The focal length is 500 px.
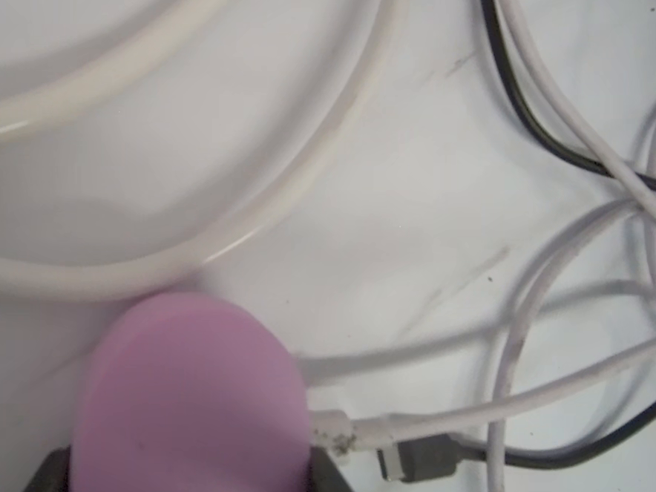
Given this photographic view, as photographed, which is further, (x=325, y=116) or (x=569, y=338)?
(x=569, y=338)

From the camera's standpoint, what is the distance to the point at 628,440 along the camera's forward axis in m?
0.20

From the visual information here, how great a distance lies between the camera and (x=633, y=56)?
189mm

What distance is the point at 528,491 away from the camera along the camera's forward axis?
0.17 meters

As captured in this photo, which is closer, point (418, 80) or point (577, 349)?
point (418, 80)

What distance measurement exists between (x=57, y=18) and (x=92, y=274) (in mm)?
47

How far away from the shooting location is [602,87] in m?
0.18

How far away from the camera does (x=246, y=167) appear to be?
109mm

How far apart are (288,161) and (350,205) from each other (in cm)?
2.0

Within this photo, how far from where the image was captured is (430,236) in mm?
143

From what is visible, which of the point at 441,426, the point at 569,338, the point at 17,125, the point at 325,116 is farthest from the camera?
the point at 569,338

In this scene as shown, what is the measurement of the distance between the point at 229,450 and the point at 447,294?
0.09m

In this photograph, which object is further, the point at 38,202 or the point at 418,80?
the point at 418,80

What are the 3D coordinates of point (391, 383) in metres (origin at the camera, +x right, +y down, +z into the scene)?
(0.014, 0.032, 0.139)

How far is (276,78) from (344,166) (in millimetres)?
27

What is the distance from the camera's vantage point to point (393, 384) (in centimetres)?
14.0

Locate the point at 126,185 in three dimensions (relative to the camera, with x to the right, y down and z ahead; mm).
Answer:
(-40, -11, 94)

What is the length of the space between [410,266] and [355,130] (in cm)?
3.7

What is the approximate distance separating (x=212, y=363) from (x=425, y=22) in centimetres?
10.2

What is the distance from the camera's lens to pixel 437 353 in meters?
0.15

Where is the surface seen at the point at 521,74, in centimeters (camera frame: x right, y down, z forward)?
(5.3, -4.7, 15.9)

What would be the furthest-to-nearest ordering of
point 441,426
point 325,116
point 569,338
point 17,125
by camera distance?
point 569,338
point 441,426
point 325,116
point 17,125

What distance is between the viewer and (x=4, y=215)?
81 millimetres
